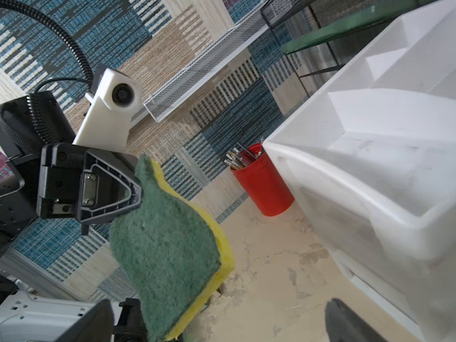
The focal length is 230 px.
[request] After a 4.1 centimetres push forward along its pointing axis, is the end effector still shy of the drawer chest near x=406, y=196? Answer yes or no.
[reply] Yes.
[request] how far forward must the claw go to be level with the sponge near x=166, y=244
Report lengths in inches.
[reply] About 2.3 inches along the axis.
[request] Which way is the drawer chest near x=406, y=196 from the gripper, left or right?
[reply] Hmm, right.
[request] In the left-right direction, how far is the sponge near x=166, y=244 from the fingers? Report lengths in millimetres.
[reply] From here, 37 millimetres left.
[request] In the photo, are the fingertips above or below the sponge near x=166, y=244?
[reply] In the photo, the fingertips are below the sponge near x=166, y=244.
